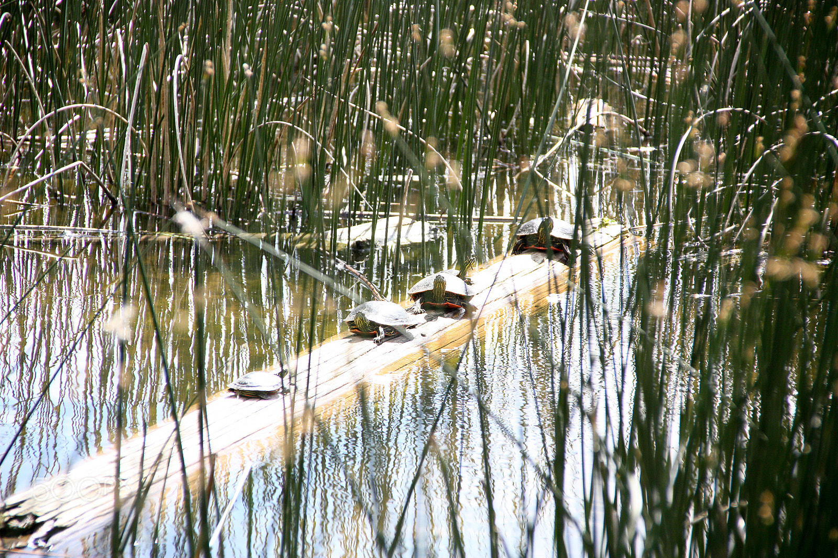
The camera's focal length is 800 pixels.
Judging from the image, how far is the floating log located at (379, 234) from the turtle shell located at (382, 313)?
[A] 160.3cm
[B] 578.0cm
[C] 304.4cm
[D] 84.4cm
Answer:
[D]
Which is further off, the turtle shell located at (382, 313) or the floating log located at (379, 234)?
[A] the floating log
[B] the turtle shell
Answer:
[A]
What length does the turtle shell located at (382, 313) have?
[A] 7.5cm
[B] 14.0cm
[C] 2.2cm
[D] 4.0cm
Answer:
[B]
